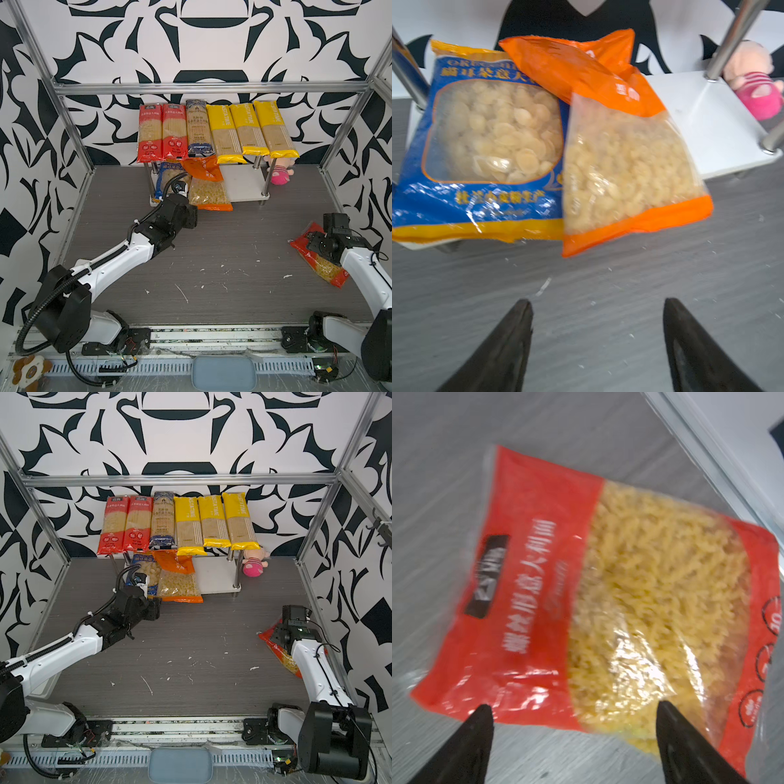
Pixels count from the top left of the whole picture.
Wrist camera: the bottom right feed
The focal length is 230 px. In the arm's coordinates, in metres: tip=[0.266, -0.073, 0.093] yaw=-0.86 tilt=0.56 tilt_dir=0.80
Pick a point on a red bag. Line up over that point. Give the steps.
Red bag: pixel (600, 592)
Spot straight below the gripper: (578, 678)
Error right in the picture ≈ 0.014 m
Error up in the picture ≈ 0.046 m
Picture right, in the arm's axes = (cos(yaw), sin(yaw)) = (cos(-0.86), sin(-0.86)) = (0.652, -0.758)
Picture up, in the arm's axes = (-sin(yaw), cos(yaw)) = (0.758, 0.652)
Move = error right × picture right + error up × picture up = 0.014 × (0.652, -0.758) + 0.046 × (0.758, 0.652) = (0.044, 0.019) m
Target = tip + move = (0.266, -0.073) + (0.044, 0.019) = (0.310, -0.054) m
Length of the move = √(0.044² + 0.019²) = 0.048 m
Lined up to begin with (within 0.02 m)? 0.048 ≥ 0.02, so no
